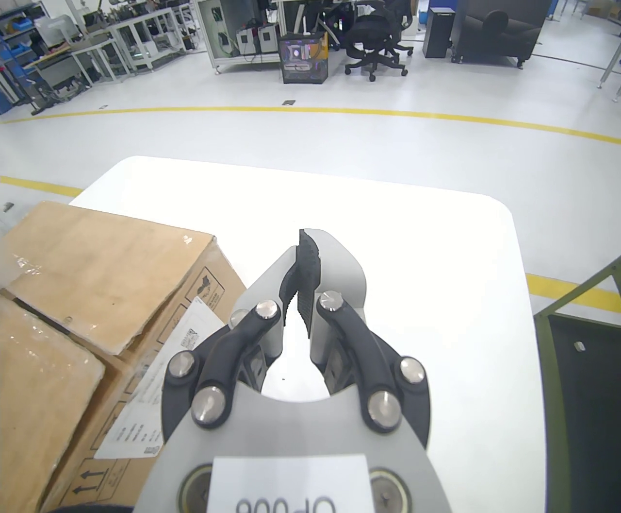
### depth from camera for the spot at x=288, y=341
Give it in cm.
31.0

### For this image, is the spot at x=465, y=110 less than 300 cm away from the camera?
Yep

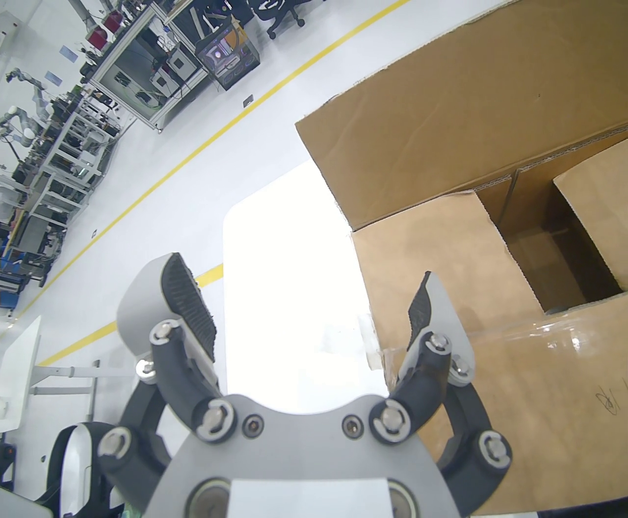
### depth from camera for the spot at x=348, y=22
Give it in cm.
171.4

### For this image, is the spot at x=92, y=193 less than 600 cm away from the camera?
Yep

